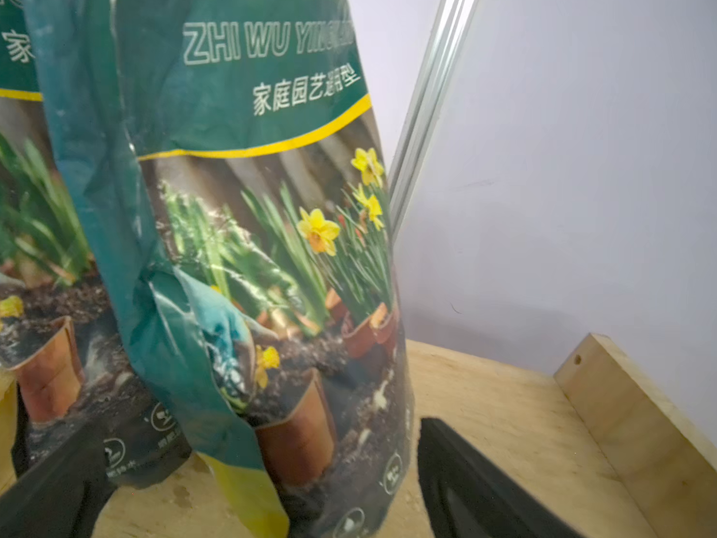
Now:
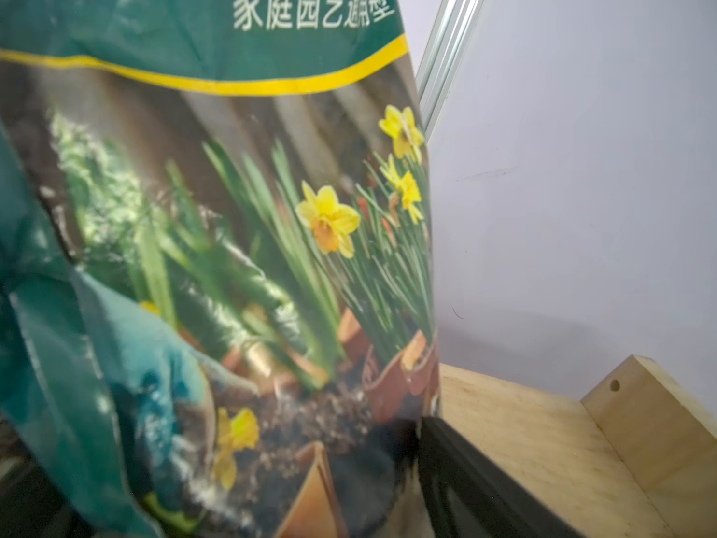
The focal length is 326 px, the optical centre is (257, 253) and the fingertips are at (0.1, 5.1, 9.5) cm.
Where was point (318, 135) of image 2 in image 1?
[309, 175]
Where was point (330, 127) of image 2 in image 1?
[317, 168]
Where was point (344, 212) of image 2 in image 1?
[329, 225]
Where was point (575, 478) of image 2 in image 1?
[537, 432]
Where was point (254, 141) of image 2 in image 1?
[269, 184]
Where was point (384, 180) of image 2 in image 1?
[356, 202]
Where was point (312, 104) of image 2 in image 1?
[304, 154]
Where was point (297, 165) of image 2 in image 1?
[296, 197]
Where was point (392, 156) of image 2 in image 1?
[361, 184]
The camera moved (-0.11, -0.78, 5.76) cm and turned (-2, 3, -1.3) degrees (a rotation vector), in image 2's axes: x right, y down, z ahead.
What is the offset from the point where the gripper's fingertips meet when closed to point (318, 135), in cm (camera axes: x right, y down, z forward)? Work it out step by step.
Match in image 1: (309, 175)
Lens distortion: small
Without the rotation = (309, 175) rotated by (2, -3, 1.3) degrees = (294, 164)
Shift in y = 164 - 135 = 29 px
Pixels from centre = 164 - 253 = -89 px
Depth = (focal length × move down - pixels from centre × move ahead) / shift = (326 × (-0.78) - (-89) × 5.76) / 29 = (-254.28 - (-512.64)) / 29 = 258.36 / 29 = 8.9 cm
Right of the camera ≈ 1.7 cm
Down from the camera ≈ -3.0 cm
From the fingertips = (right, down, depth) - fingertips = (1.7, -3.0, 8.9) - (0.1, 5.1, 9.5) = (1.6, -8.1, -0.6) cm
If I closed now, would that point be between the fingertips? no
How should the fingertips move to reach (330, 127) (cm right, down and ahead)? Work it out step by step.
Match in image 1: (317, 168)
Lens distortion: small
Without the rotation = (317, 168) rotated by (2, -3, 1.3) degrees = (302, 158)
Shift in y = 158 - 127 = 31 px
Pixels from centre = 158 - 253 = -95 px
Depth = (focal length × move down - pixels from centre × move ahead) / shift = (326 × (-0.78) - (-95) × 5.76) / 31 = (-254.28 - (-547.2)) / 31 = 292.92 / 31 = 9.4 cm
Right of the camera ≈ 2.1 cm
Down from the camera ≈ -3.4 cm
From the fingertips = (right, down, depth) - fingertips = (2.1, -3.4, 9.4) - (0.1, 5.1, 9.5) = (2.0, -8.5, -0.1) cm
If I closed now, would that point be between the fingertips? no
